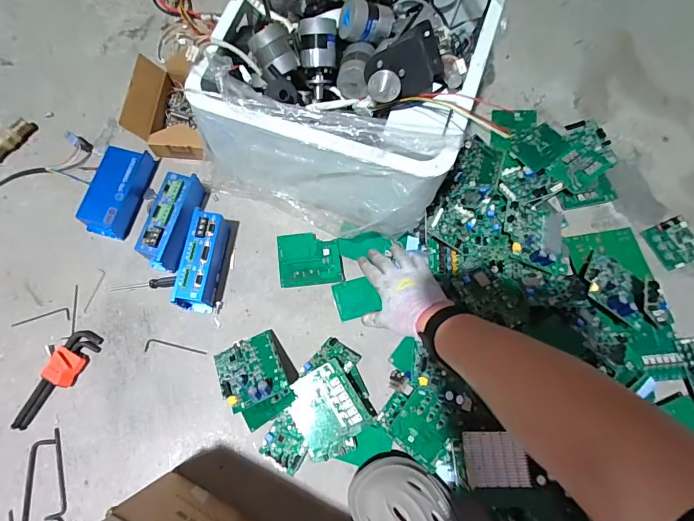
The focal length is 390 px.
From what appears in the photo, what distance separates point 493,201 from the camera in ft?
2.33

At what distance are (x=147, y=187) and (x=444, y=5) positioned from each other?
0.62 meters

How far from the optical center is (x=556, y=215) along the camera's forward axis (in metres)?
0.68

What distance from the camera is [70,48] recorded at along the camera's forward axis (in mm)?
777

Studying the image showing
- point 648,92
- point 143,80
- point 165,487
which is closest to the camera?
point 165,487

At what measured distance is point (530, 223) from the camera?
0.67 m

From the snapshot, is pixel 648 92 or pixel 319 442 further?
pixel 648 92

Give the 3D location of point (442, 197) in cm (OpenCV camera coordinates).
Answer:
(16.0, -10.8, 69.7)

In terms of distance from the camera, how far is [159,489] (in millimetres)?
483

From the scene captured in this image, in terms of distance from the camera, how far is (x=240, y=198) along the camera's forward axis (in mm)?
715

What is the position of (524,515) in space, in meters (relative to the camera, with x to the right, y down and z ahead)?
(0.251, 0.364, 0.593)

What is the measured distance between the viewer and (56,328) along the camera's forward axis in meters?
0.62

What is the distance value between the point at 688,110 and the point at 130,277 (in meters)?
1.05

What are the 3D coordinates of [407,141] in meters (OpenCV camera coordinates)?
(0.080, -0.162, 0.547)

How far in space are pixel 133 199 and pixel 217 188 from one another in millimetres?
149

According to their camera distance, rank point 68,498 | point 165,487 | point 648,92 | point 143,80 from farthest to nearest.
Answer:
1. point 648,92
2. point 143,80
3. point 68,498
4. point 165,487

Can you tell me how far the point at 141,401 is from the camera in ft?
1.97

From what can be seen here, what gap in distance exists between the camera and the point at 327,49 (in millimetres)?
604

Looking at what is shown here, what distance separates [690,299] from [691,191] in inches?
7.49

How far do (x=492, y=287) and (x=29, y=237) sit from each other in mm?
793

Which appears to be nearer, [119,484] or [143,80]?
[119,484]

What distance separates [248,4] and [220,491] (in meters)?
0.75

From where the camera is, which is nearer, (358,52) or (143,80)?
(358,52)
